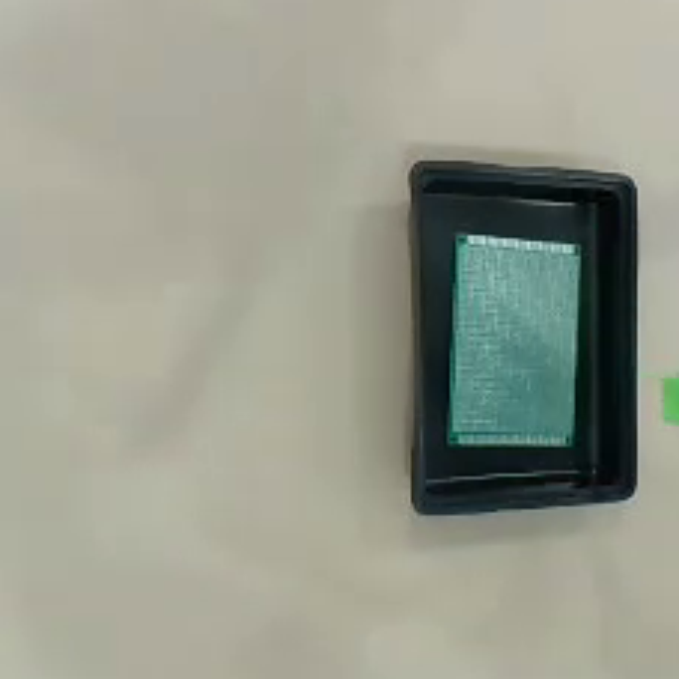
With the gripper opened to 10 cm, will the tray at (525,495) fit between the fingers?
no
Camera-to-tray at (525,495) range? Reply in plain English.
I'd say 60.1 cm.
The length of the tray at (525,495) is what? Reply in plain English.
Somewhere around 18.9 cm.
